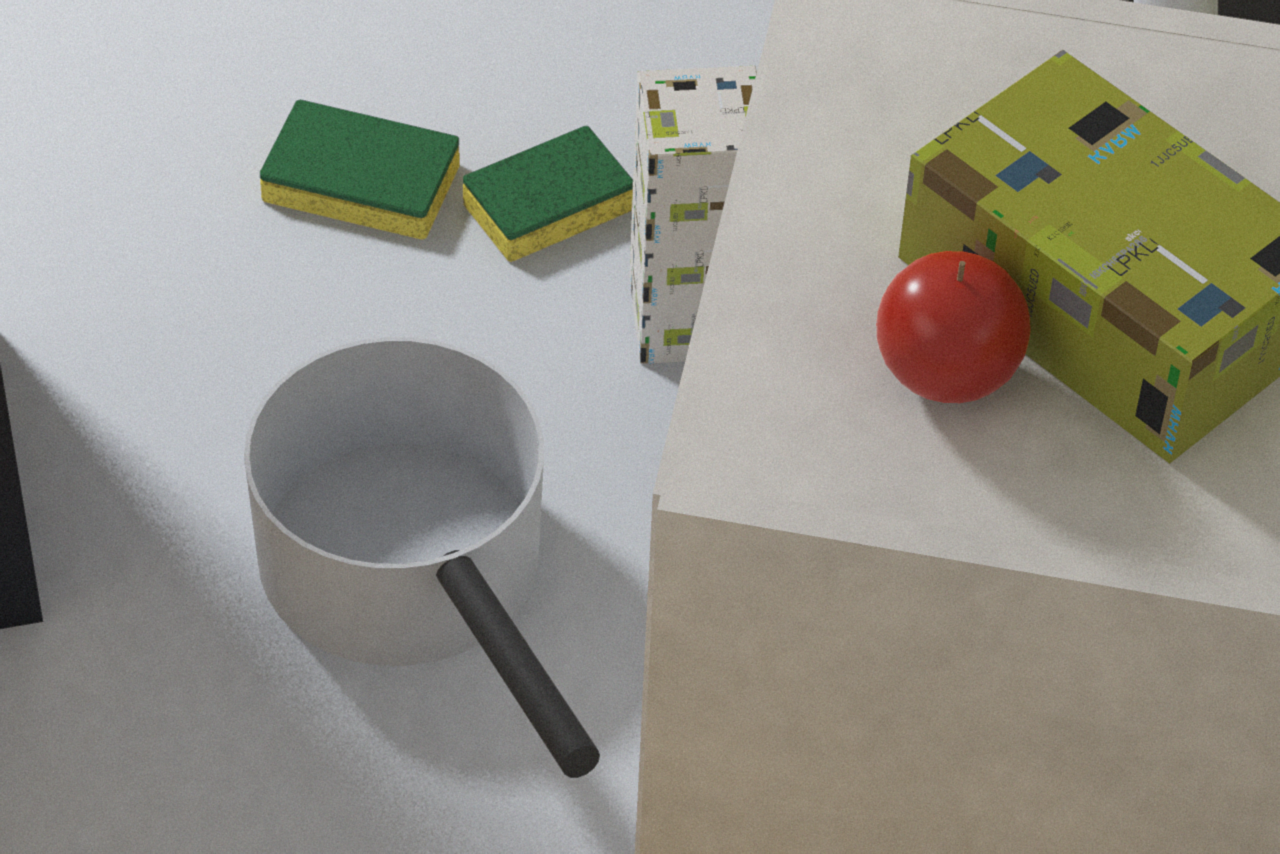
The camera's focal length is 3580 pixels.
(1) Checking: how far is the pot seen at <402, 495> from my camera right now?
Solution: 2.12 m
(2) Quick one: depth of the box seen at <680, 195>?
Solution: 2.09 m
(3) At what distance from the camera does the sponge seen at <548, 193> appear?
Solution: 2.25 m
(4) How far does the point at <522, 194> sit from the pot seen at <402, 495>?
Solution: 0.24 m
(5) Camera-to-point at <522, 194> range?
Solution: 2.25 m
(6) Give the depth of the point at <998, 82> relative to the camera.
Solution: 1.66 m
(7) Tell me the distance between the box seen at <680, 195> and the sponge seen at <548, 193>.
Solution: 0.19 m
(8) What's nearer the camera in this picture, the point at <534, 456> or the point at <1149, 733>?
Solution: the point at <1149, 733>
